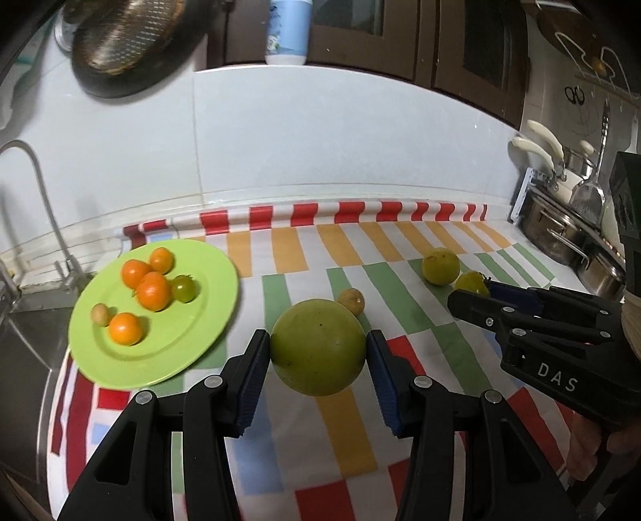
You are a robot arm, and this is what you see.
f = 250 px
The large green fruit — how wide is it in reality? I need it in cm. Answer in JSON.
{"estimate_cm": 4.4}
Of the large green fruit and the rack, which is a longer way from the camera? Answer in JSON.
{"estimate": "rack"}
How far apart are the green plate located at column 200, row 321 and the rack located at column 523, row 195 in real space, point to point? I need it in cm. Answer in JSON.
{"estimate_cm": 72.4}
